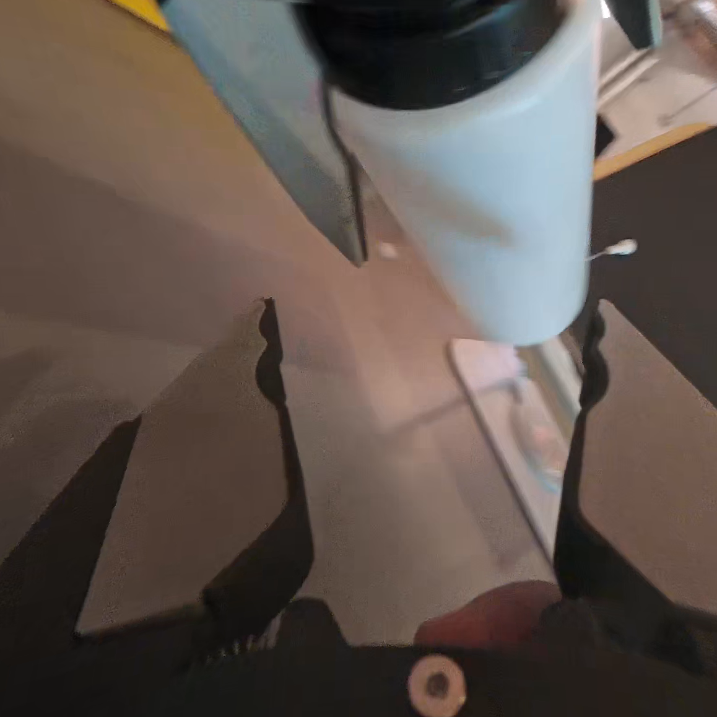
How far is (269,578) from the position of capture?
7.2 cm

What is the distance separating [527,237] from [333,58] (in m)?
0.07

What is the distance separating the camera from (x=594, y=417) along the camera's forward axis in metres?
0.09

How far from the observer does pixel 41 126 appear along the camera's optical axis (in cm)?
23.1

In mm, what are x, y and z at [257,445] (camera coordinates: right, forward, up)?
(-16, 87, -14)

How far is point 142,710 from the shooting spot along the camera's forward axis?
53 mm

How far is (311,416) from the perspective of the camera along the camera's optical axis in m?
0.26

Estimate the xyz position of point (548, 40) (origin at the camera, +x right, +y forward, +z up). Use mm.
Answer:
(38, 92, 63)

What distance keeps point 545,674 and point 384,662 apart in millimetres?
16

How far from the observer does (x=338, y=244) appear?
0.13 metres

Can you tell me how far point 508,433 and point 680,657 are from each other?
36.8cm

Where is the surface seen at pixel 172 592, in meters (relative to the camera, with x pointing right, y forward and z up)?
(-0.022, 0.067, -0.029)

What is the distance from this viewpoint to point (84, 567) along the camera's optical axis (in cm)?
7.1

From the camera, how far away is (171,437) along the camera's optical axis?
0.09 meters

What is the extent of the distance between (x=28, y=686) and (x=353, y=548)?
0.18m

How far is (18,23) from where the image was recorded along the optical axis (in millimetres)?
252

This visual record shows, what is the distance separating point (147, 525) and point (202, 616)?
17mm

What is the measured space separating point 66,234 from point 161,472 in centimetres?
16.6
